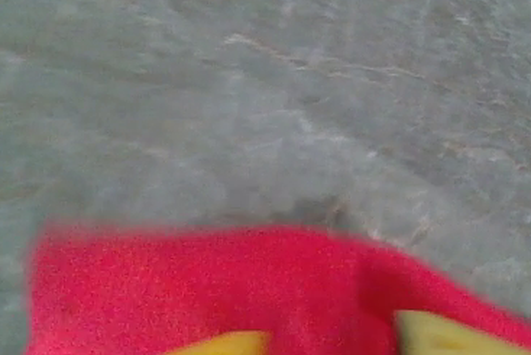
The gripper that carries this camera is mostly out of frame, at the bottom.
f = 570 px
How far away from the viewer does the red cloth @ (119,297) sit? Roughly is fine. Use a full sentence. Along the camera's viewing axis, the red cloth is 21 centimeters out.
How far do I need to slide sideways to line up with the red cloth? Roughly is fine. Use a full sentence. With respect to the gripper tips, the lateral displacement of the red cloth is 8 centimeters left.
